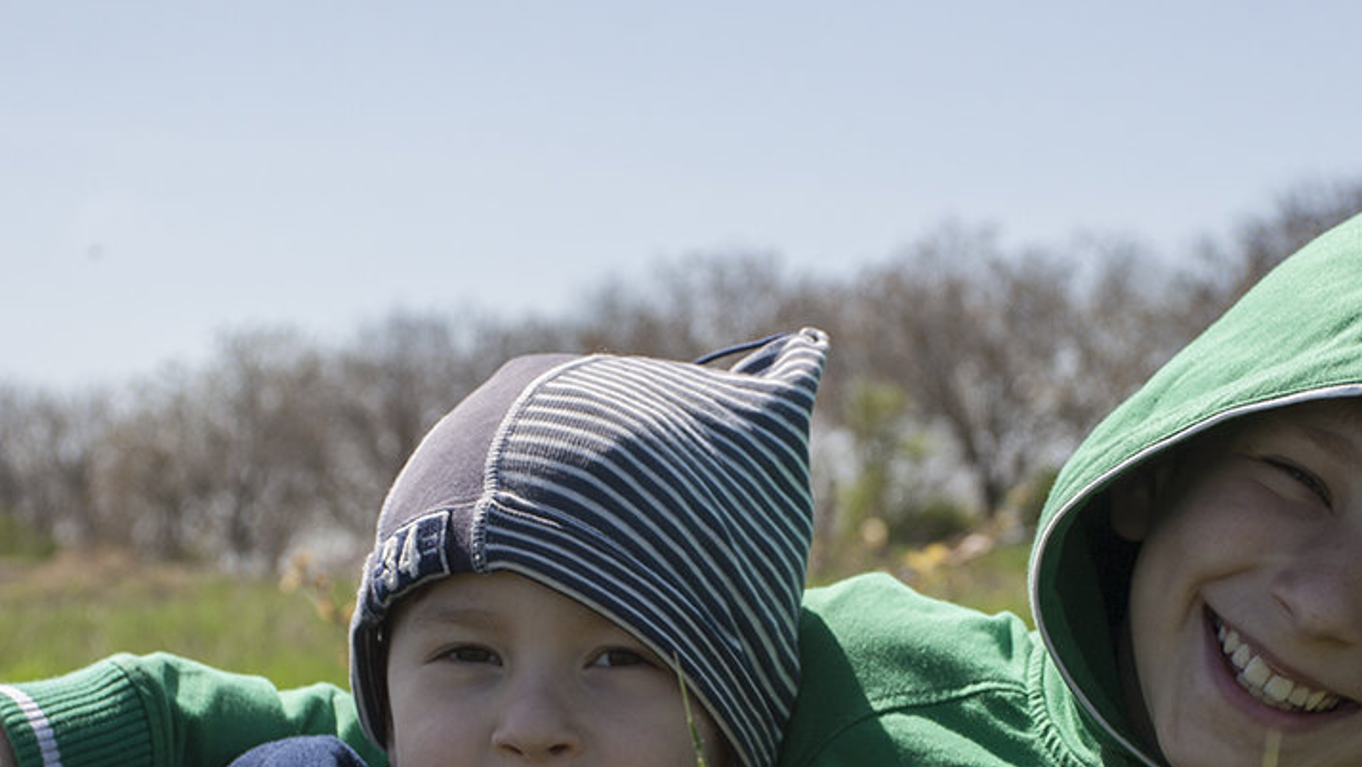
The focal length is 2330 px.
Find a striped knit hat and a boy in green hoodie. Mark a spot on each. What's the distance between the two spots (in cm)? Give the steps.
Striped knit hat: pixel (622, 518), depth: about 90.6 cm
Boy in green hoodie: pixel (1147, 724), depth: about 97.3 cm
Difference in the image plane: about 22.9 cm
Depth difference = 97.3 - 90.6 = 6.7 cm
Total distance = sqrt(difference in the image plane^2 + depth difference^2) = sqrt(22.9^2 + 6.7^2) = 23.9 cm
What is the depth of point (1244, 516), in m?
0.908
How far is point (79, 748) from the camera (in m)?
0.987
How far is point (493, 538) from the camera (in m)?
0.890
